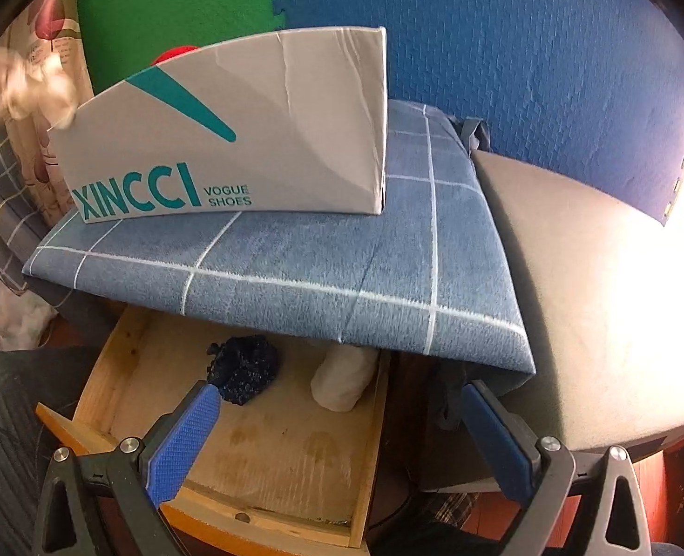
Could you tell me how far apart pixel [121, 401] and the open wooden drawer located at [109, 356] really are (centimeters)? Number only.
6.8
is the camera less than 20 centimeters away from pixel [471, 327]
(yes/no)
yes
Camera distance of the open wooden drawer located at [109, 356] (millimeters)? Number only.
290
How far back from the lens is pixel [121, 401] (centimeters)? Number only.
29.0
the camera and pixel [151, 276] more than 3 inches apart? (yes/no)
yes
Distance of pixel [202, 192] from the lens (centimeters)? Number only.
16.4
